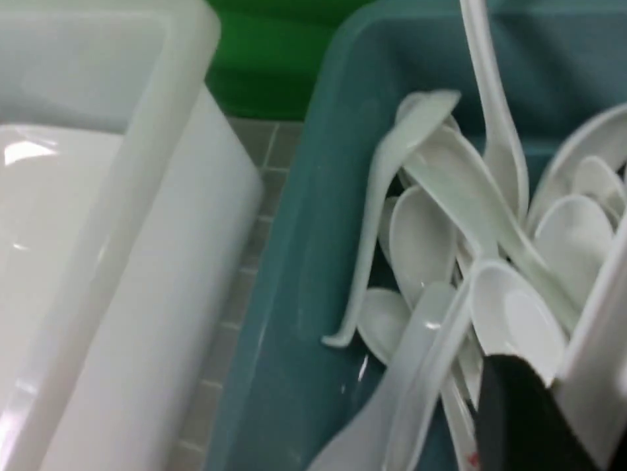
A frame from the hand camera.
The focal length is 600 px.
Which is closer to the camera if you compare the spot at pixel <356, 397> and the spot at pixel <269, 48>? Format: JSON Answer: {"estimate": "spot at pixel <356, 397>"}
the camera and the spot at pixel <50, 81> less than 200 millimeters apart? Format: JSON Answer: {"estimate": false}
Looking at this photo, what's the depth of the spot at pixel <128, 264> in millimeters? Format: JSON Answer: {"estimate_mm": 315}
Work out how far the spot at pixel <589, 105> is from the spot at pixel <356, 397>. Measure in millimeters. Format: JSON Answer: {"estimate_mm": 206}
